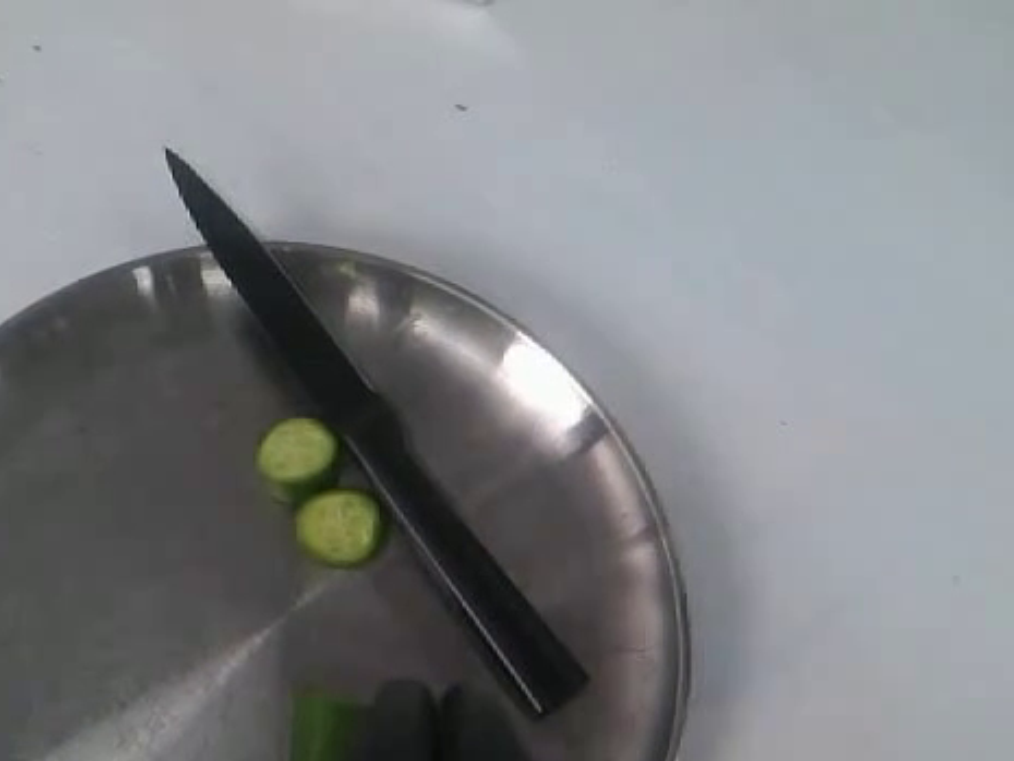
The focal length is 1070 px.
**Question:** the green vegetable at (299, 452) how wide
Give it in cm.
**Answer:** Roughly 2.8 cm

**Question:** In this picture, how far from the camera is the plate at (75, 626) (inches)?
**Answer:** Roughly 13.2 in

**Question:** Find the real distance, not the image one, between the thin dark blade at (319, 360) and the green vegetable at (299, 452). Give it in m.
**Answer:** Roughly 0.034 m

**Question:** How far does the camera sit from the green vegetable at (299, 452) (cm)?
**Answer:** Roughly 35.8 cm

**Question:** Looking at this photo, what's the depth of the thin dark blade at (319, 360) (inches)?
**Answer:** Roughly 14.5 in

